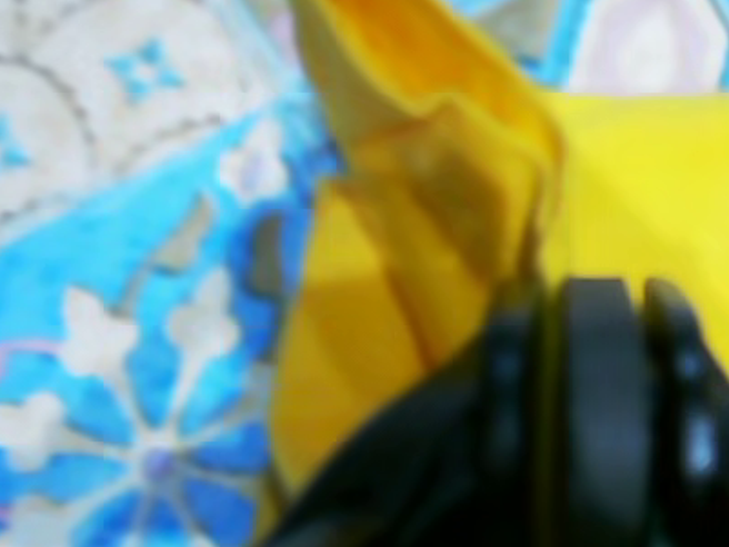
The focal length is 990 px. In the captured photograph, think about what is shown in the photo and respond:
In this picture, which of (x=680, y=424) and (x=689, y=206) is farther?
(x=689, y=206)

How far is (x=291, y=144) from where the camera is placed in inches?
7.30

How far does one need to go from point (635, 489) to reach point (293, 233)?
0.10m

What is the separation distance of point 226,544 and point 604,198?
8.6 centimetres

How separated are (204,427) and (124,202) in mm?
42

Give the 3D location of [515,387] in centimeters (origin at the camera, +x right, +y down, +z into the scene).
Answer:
(1.5, 1.1, 9.8)

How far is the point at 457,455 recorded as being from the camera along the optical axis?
0.09 meters

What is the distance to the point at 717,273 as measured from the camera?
0.16 meters

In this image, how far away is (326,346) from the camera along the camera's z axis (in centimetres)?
17.2

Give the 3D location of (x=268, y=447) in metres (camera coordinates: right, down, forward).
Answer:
(-0.015, 0.030, 0.172)

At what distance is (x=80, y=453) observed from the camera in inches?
6.95

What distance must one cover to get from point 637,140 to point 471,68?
32 millimetres

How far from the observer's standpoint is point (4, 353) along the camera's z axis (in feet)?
0.60

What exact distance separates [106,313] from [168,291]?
11mm

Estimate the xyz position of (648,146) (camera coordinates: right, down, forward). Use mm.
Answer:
(49, -22, 170)

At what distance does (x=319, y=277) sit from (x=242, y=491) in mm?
38

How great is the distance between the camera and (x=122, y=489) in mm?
174

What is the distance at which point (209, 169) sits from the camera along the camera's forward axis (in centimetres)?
18.6

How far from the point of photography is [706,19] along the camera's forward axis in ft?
0.59
